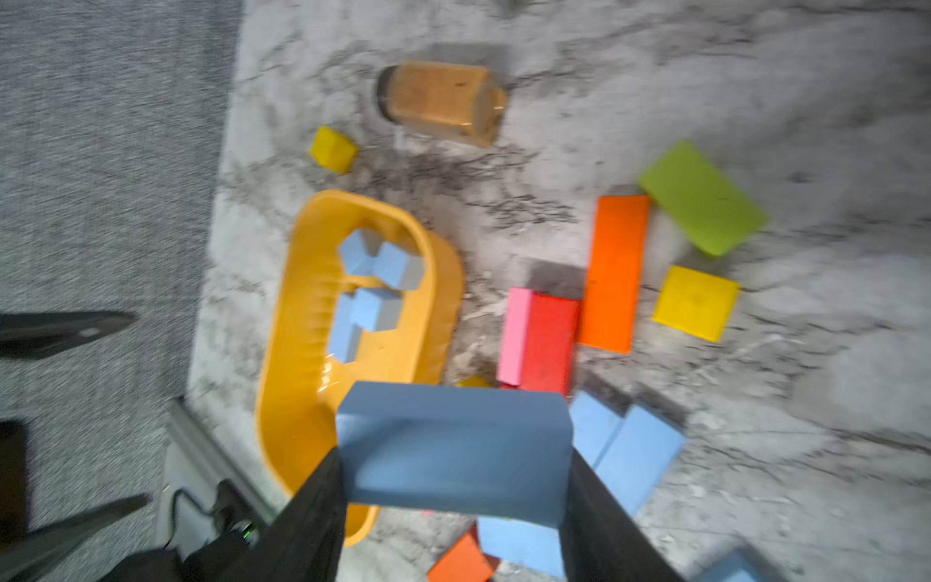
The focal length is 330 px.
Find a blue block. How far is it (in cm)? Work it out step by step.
Location: (470, 451)
Edge pixels: (337, 434), (569, 462)
Apparent size = sqrt((569 - 337)^2 + (462 - 434)^2) = 234 px
Real size ≈ 6.2 cm
Depth = focal length * real size / apparent size = 330 * 6.2 / 234 = 8.7 cm
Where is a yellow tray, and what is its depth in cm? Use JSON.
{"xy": [305, 386], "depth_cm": 34.3}
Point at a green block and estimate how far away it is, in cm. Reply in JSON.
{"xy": [715, 215], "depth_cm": 17.6}
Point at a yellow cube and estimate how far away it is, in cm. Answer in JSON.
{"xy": [696, 296], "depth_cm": 16.7}
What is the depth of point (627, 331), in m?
0.196
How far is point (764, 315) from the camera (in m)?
0.175
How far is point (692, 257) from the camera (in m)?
0.192
